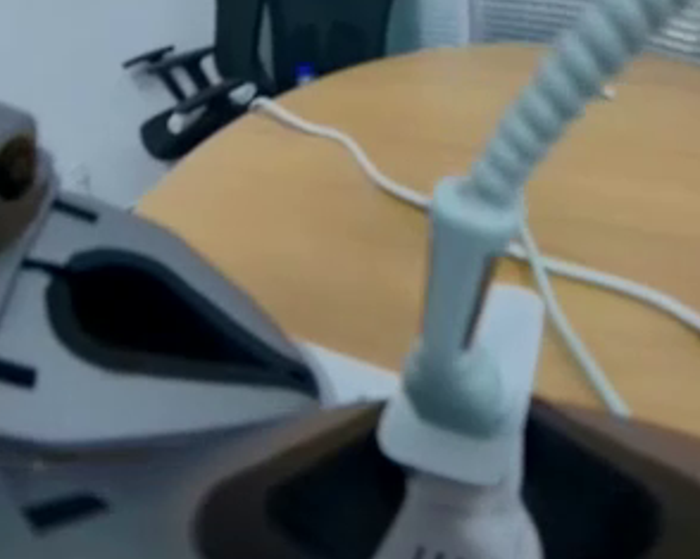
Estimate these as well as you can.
what is distance of the charger at pixel (458,426) to the camera
Answer in centimeters. -> approx. 8 centimeters
What depth would a depth sensor at the camera report for the spot at (194,24), in centimeters? -> approx. 140 centimeters
Along the viewing direction, how far away is the spot at (151,367), in centimeters? -> approx. 10 centimeters
What is the distance between the camera and the spot at (448,412), in centimeters? -> approx. 8 centimeters
How far into the scene is the spot at (210,22), counting from the camera, in centimeters? -> approx. 143 centimeters
I want to know how far the spot at (198,143) is from the camera. Answer in centimeters. -> approx. 129 centimeters
Where along the depth axis is the spot at (582,289), counting from the camera, in centimeters? -> approx. 18 centimeters
